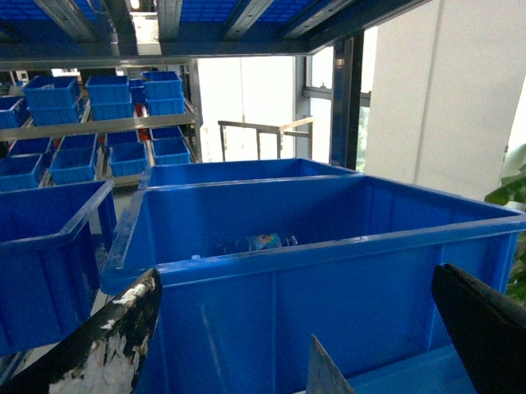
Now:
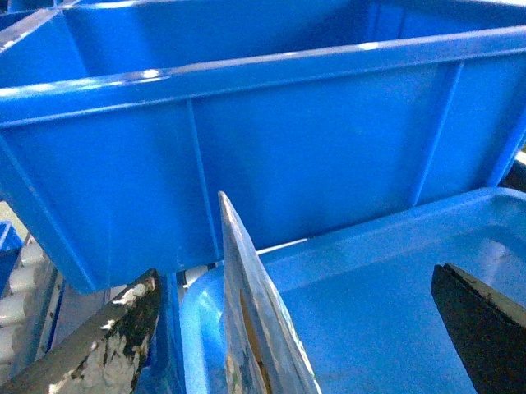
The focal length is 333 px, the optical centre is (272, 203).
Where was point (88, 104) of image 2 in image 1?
[216, 275]
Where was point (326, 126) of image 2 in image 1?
[359, 288]
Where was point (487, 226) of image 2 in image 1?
hidden
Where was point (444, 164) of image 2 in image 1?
hidden
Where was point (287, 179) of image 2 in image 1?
[331, 326]
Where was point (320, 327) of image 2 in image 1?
out of view
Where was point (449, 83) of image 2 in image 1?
[439, 257]
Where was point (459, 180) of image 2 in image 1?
hidden
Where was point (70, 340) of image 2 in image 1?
on the gripper
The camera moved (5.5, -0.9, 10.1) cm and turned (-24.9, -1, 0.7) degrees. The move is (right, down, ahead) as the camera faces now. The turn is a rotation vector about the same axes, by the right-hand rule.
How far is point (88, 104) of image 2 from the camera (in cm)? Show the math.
Same point in image 1: (216, 275)
Lens distortion: small
Corrected for the turn = (216, 275) rotated by (24.9, 1, -0.7) degrees = (222, 129)
Parallax in x = 222 - 88 = 134 px
Pixels from centre = 222 - 272 = -50 px
Depth = (focal length * move right - pixels from centre * move ahead) / parallax = (333 * 5.5 - (-50) * 10.1) / 134 = (1831.5 - (-505)) / 134 = 2336.5 / 134 = 17.4 cm
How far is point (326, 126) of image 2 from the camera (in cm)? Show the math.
Same point in image 1: (359, 288)
Lens distortion: small
Corrected for the turn = (359, 288) rotated by (24.9, 1, -0.7) degrees = (364, 140)
Parallax in x = 364 - 326 = 38 px
Pixels from centre = 364 - 272 = 92 px
Depth = (focal length * move right - pixels from centre * move ahead) / parallax = (333 * 5.5 - 92 * 10.1) / 38 = (1831.5 - 929.2) / 38 = 902.3 / 38 = 23.7 cm
